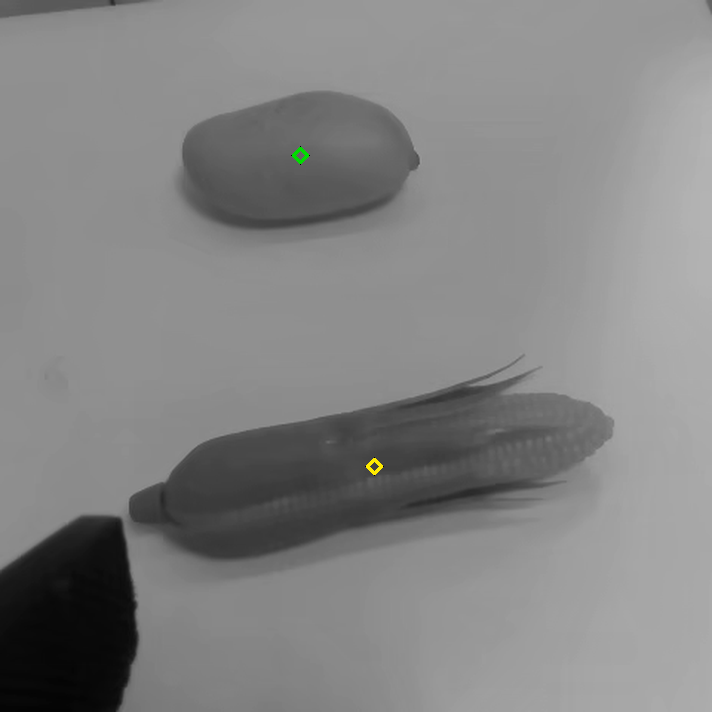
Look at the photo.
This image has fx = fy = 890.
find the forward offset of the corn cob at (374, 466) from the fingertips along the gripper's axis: 22.1 centimeters
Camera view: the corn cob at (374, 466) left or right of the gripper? Left
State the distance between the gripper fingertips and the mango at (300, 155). 36.1 centimeters
